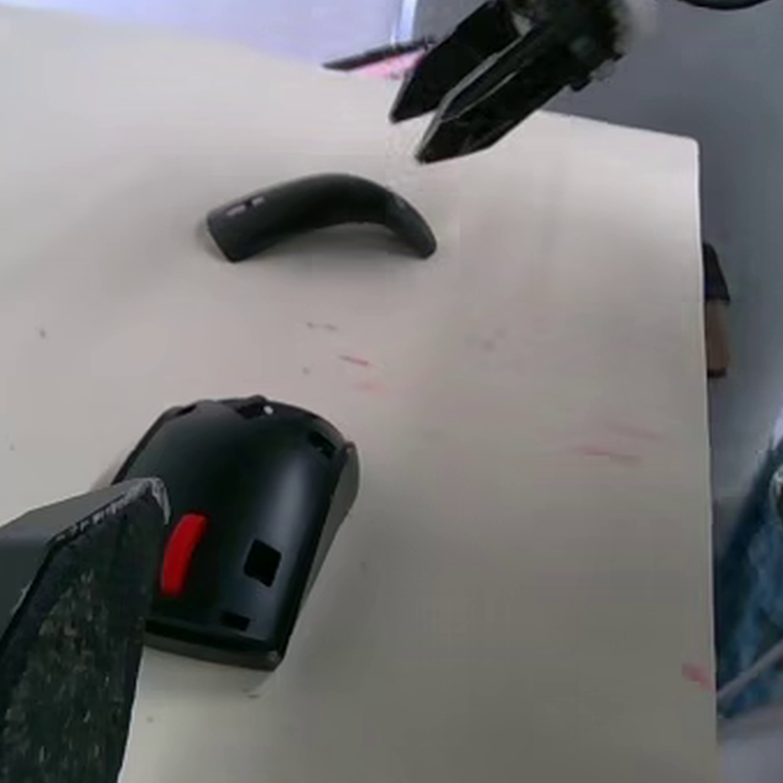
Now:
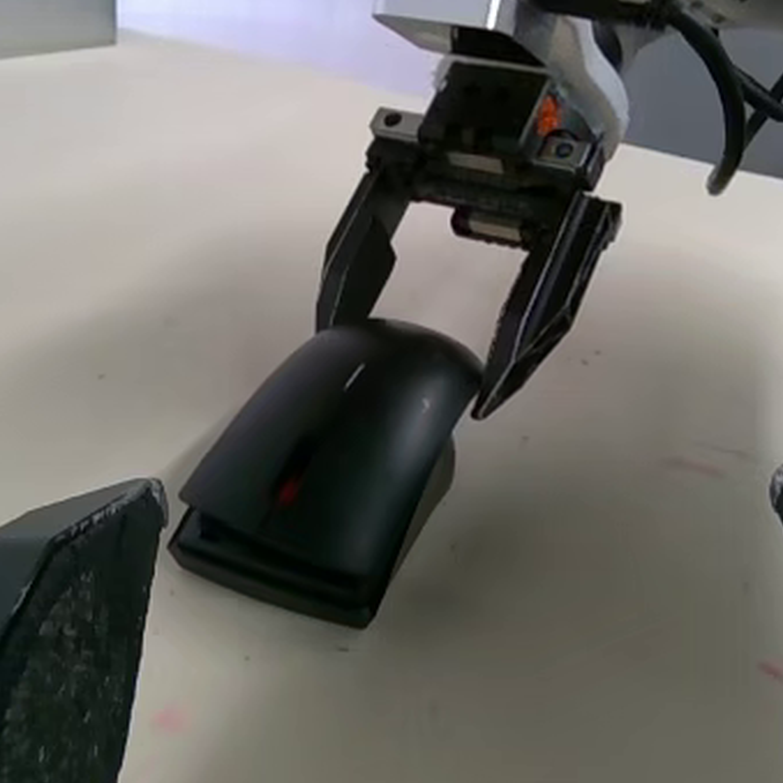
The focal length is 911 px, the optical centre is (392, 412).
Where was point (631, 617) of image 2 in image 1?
[550, 622]
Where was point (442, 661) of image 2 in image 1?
[359, 695]
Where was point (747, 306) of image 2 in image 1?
[643, 270]
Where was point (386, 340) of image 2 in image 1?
moved
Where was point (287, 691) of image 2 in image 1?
[195, 749]
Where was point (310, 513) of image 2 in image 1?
[207, 550]
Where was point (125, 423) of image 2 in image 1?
[0, 455]
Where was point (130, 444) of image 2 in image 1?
[7, 479]
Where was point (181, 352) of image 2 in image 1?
[58, 367]
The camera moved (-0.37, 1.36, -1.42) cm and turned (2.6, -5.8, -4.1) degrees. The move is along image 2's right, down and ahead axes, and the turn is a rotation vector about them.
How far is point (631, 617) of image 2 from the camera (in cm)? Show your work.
Match in image 1: (550, 622)
Lens distortion: small
Corrected for the turn = (550, 622) rotated by (-2.6, 5.8, 4.1) degrees = (632, 686)
Shift in y = 686 - 617 = 69 px
Pixels from centre = 686 - 412 = 274 px
Depth = (focal length × move down - pixels from centre × move ahead) / shift = (911 × 1.36 - 274 × (-1.42)) / 69 = (1238.96 - (-389.08)) / 69 = 1628.04 / 69 = 23.6 cm
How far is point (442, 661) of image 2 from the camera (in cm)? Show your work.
Match in image 1: (359, 695)
Lens distortion: small
Corrected for the turn = (359, 695) rotated by (-2.6, 5.8, 4.1) degrees = (429, 741)
Shift in y = 741 - 661 = 80 px
Pixels from centre = 741 - 412 = 329 px
Depth = (focal length × move down - pixels from centre × move ahead) / shift = (911 × 1.36 - 329 × (-1.42)) / 80 = (1238.96 - (-467.18)) / 80 = 1706.14 / 80 = 21.3 cm
